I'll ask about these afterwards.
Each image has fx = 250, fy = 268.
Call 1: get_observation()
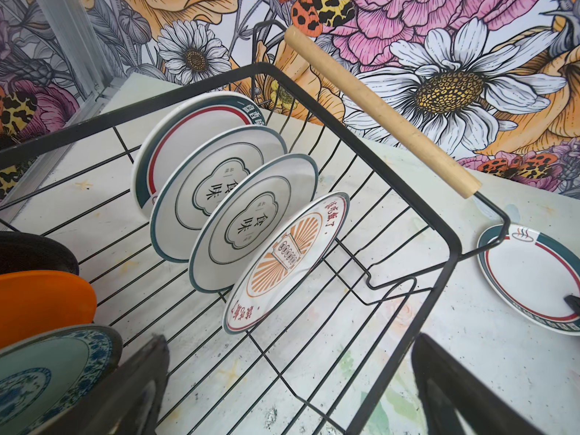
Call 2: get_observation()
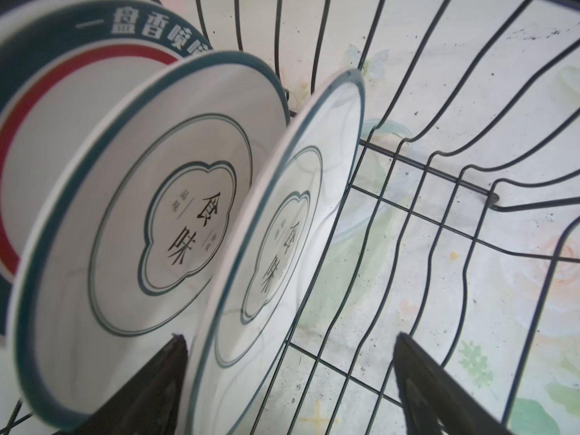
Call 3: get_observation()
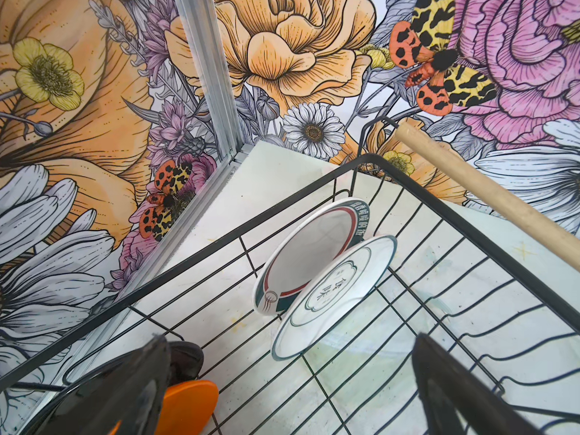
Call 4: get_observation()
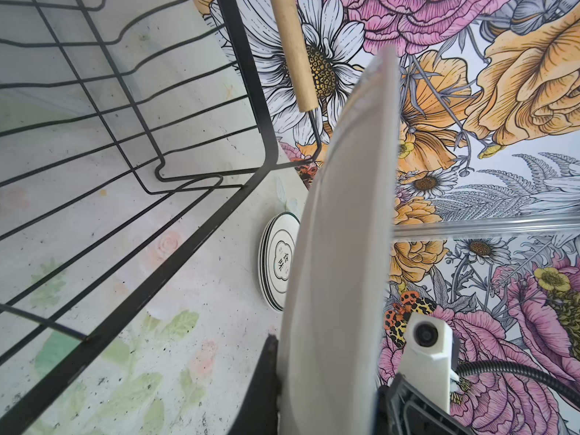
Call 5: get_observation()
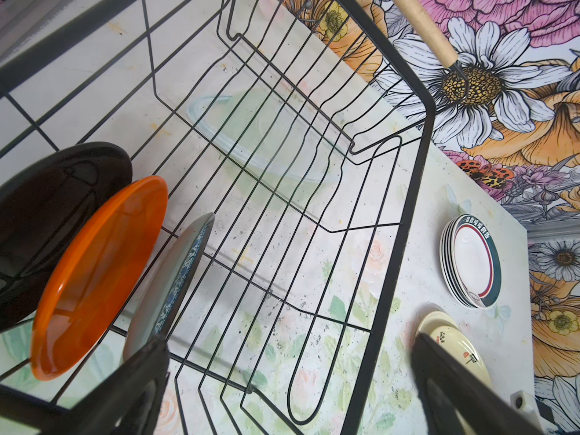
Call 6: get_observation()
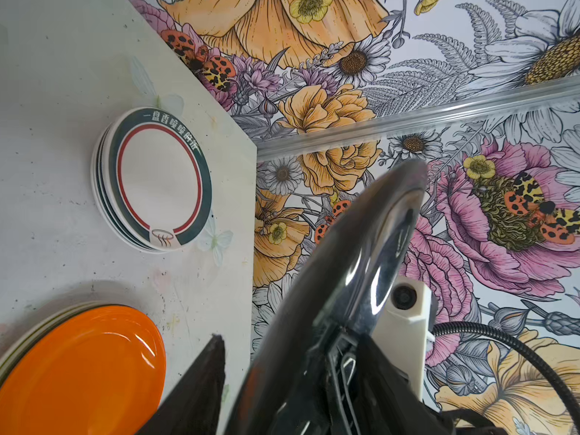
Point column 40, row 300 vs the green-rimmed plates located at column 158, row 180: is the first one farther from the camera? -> No
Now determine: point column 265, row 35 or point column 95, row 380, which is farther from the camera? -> Point column 265, row 35
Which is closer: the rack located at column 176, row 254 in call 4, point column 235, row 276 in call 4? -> The rack located at column 176, row 254 in call 4
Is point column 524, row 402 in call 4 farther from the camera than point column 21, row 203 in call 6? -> Yes
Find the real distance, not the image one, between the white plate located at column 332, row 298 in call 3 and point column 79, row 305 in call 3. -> Approximately 36.9 cm
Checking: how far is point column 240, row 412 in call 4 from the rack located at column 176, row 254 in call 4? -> Approximately 9.7 cm
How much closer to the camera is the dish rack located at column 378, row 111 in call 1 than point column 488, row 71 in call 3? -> 5.7 cm
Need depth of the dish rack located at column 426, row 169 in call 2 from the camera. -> Approximately 22.4 cm
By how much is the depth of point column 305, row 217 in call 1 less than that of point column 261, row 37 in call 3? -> 14.4 cm
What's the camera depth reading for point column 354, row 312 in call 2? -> Approximately 22.0 cm
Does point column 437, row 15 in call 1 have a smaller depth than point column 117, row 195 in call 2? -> No
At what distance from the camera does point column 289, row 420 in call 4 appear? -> Approximately 6.9 cm
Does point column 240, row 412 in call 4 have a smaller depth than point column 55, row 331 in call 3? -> Yes
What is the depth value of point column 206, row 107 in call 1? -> Approximately 24.4 cm
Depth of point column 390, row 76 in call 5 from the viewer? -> Approximately 50.7 cm
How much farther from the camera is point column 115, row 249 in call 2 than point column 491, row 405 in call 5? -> 3.1 cm
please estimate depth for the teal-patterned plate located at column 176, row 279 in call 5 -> Approximately 16.2 cm
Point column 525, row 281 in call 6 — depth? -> Approximately 50.4 cm
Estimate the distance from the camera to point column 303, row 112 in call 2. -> Approximately 7.6 cm
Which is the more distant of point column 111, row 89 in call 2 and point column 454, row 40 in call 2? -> Point column 454, row 40 in call 2
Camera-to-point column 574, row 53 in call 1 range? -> Approximately 35.3 cm
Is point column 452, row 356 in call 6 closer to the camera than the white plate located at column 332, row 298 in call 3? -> No
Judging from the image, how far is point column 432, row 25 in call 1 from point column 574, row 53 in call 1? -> Approximately 21.3 cm
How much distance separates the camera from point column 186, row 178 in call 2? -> Approximately 12.0 cm
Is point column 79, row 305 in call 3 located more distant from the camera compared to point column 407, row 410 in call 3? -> Yes
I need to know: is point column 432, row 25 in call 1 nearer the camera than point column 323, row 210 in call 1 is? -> No
